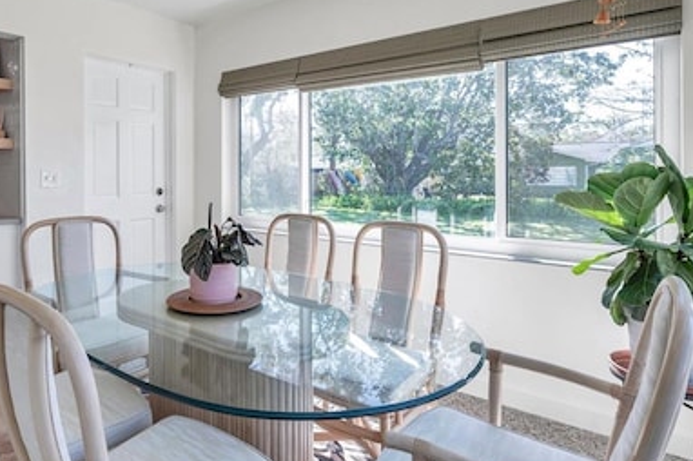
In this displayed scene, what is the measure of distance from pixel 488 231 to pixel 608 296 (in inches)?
37.4

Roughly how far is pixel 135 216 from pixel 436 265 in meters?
2.35

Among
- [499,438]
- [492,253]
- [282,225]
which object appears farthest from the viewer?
[282,225]

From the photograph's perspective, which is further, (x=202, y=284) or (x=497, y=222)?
(x=497, y=222)

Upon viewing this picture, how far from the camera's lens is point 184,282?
222 cm

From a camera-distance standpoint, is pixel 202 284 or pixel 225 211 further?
pixel 225 211

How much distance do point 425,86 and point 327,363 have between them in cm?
215

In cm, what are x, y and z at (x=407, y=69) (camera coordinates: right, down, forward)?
(35, -98, 290)

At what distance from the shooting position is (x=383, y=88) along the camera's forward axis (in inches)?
127

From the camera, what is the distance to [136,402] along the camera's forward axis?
158 centimetres

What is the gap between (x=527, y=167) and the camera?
277cm

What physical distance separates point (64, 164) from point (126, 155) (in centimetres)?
55

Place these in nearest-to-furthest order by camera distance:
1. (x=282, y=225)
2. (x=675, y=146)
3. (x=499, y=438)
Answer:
(x=499, y=438)
(x=675, y=146)
(x=282, y=225)

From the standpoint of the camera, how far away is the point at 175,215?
397 cm

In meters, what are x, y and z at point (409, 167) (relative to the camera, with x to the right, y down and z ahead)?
(0.38, -0.42, 3.17)

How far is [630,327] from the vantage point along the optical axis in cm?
208

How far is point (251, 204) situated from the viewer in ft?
13.0

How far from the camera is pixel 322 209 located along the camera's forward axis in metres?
3.58

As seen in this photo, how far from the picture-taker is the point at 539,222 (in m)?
2.76

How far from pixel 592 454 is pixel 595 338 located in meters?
0.51

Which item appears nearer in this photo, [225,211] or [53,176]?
[53,176]

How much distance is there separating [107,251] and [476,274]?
2.55m

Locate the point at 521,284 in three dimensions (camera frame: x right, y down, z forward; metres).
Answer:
(0.89, 0.26, 2.74)
